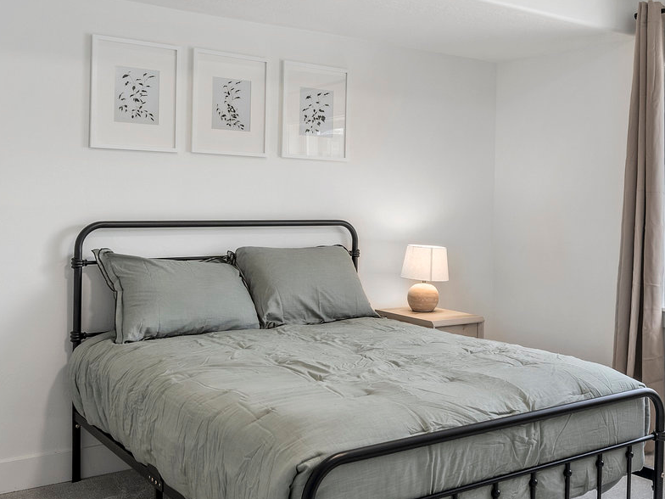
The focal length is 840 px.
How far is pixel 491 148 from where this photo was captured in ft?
17.0

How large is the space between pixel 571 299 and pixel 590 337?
25 centimetres

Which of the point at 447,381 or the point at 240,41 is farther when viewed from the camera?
the point at 240,41

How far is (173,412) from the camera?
282 centimetres

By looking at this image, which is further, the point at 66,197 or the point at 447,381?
the point at 66,197

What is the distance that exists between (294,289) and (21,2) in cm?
172

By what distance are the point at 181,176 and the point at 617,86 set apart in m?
2.30

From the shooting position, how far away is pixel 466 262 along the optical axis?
16.8 feet

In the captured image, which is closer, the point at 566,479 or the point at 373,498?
the point at 373,498

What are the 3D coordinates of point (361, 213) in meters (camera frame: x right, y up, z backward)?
(0.18, 0.21, -4.75)

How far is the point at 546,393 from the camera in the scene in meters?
2.71

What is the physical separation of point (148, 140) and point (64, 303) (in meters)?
0.82

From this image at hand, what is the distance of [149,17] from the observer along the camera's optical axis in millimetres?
4027

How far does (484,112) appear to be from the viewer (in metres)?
5.14

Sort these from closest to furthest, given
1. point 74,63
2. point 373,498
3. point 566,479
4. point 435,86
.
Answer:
point 373,498, point 566,479, point 74,63, point 435,86

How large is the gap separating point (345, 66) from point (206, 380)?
2.27 meters

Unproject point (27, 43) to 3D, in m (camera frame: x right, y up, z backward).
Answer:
(-1.28, 0.89, -3.79)

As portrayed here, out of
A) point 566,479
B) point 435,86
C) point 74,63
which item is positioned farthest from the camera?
point 435,86

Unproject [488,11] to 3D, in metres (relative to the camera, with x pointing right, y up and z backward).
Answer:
(0.73, 1.11, -3.79)

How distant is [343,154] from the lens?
464cm

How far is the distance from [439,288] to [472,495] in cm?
263

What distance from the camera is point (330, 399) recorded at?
2563 mm

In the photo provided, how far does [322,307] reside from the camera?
13.4 feet
